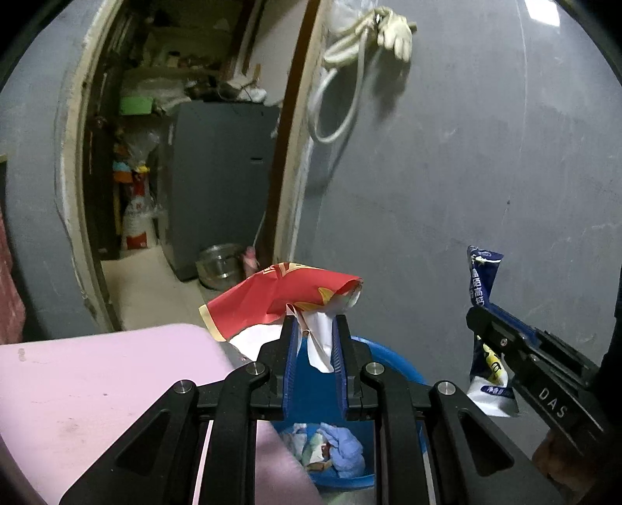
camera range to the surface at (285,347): 91 mm.
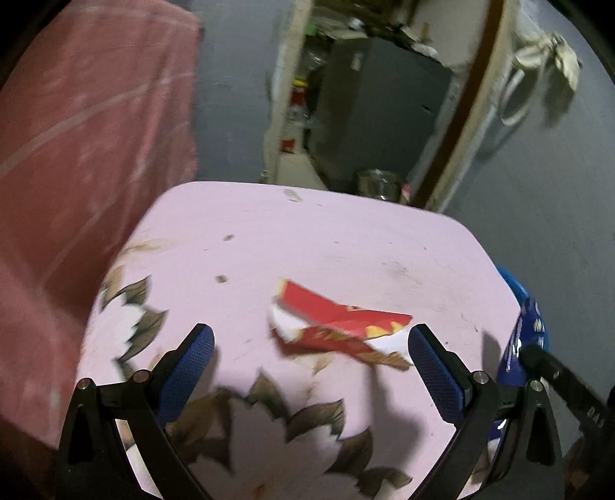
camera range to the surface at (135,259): 156 mm.
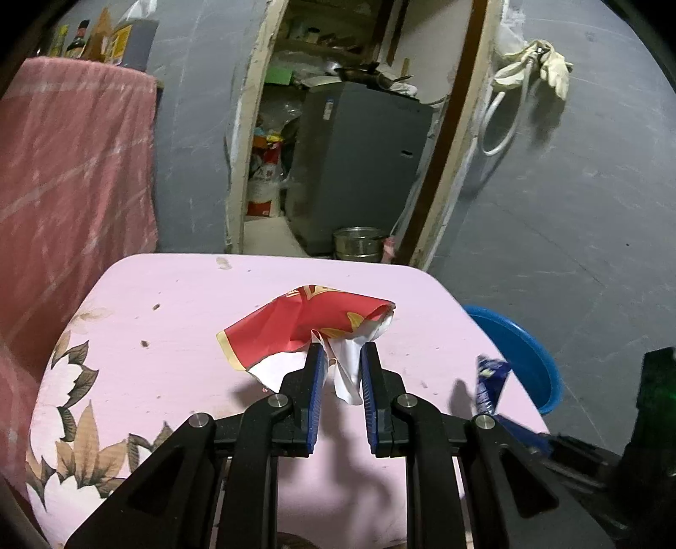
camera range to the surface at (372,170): 1083 mm.
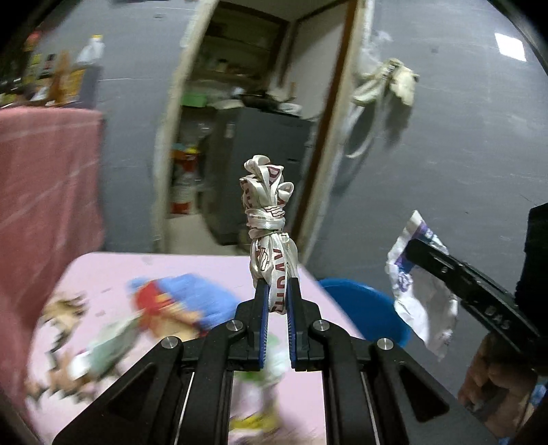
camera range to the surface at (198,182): 1576 mm.
